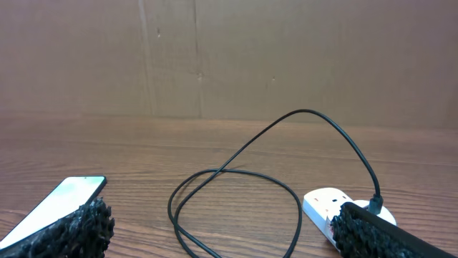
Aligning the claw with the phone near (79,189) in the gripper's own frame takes 24 cm to the left and 18 cm down.
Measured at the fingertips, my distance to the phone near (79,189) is 38 cm.
